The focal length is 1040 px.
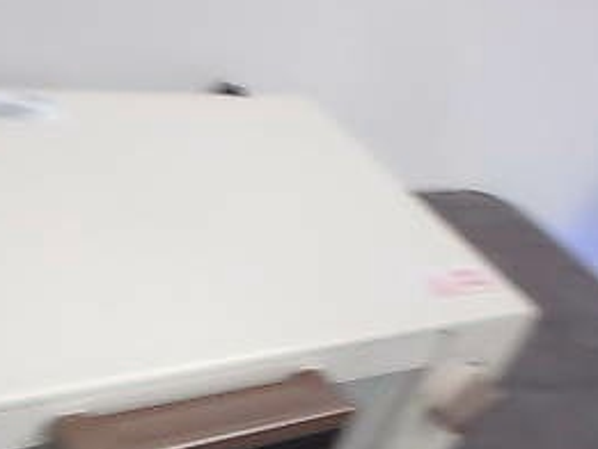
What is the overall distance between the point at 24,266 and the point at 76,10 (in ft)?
1.226

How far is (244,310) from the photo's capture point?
0.443 m

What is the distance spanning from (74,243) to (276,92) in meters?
0.490

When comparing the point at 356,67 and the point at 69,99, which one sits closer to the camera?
the point at 69,99

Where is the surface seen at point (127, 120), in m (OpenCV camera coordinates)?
(-0.090, -0.055, 0.548)

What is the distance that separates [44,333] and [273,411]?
101mm

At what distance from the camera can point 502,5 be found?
1.012m

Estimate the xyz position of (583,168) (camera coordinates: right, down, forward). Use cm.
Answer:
(33.6, -6.4, 128.8)

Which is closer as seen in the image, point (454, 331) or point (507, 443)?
point (454, 331)

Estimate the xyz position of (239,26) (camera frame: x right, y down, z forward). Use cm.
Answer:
(-4.8, -15.6, 83.7)

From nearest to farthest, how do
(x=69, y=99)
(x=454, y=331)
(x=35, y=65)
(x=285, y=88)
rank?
1. (x=454, y=331)
2. (x=69, y=99)
3. (x=35, y=65)
4. (x=285, y=88)

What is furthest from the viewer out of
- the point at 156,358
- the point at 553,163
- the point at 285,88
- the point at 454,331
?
the point at 553,163

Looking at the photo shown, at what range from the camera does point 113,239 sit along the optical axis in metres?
0.452

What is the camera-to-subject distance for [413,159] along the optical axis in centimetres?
108.3

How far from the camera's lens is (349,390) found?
48.7cm

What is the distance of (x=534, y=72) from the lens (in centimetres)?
111.0

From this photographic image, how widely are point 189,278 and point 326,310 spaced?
2.56 inches

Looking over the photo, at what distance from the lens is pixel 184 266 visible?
0.454 meters

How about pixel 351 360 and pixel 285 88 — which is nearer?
pixel 351 360

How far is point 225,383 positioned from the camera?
416 millimetres

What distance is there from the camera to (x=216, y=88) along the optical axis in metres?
0.862

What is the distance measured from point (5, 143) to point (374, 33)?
1.664ft

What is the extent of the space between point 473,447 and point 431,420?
0.238 m
